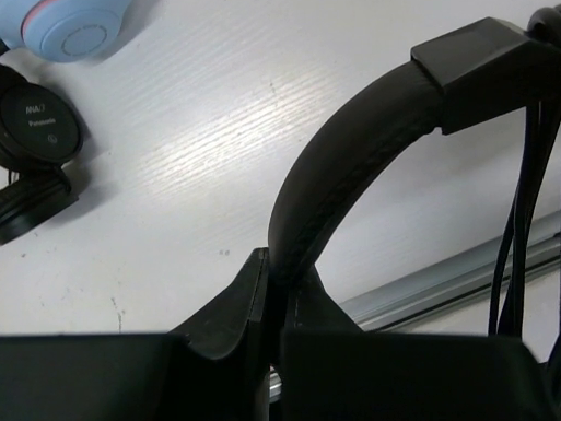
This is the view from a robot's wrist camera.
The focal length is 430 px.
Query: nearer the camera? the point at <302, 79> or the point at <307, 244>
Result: the point at <307, 244>
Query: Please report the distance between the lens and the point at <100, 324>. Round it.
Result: 40 centimeters
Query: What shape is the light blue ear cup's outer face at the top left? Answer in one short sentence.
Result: It is round.
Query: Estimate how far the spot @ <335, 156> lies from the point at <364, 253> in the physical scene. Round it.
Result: 27 centimeters
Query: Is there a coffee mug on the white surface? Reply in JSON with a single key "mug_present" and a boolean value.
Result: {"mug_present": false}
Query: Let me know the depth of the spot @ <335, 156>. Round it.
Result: 9 centimeters
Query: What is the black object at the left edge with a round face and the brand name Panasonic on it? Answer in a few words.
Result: A pair of headphones
